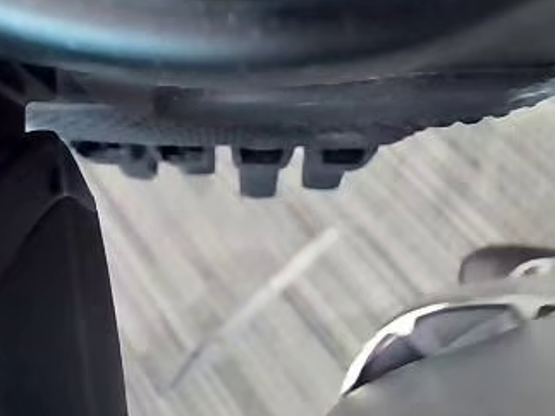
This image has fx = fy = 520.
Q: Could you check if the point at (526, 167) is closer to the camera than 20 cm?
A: No.
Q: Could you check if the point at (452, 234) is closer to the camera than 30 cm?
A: No.
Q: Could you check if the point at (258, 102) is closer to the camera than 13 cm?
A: Yes.
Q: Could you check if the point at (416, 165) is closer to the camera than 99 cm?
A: Yes.
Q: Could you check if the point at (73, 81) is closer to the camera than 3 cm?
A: No.
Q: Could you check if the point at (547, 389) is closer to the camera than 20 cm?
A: Yes.
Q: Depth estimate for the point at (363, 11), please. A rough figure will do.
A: Around 5 cm.
